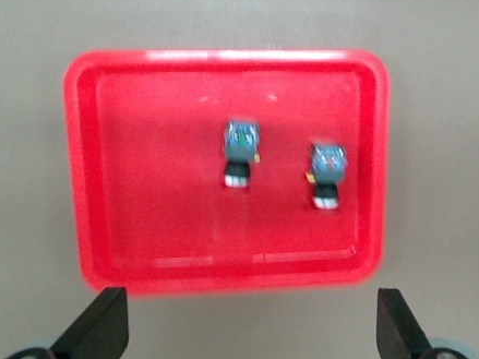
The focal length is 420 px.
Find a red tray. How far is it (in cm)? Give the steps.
Location: (162, 226)
Opposite edges: (72, 174), (384, 166)
Size in the image = sqrt((384 - 72)^2 + (174 - 166)^2) = 312 px
True size: about 33.0 cm
Distance from the camera = focal length * true size / size in the image = 420 * 33.0 / 312 = 44.4 cm
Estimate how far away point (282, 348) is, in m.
0.521
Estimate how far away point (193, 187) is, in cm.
47.5
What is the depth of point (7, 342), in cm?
48.4
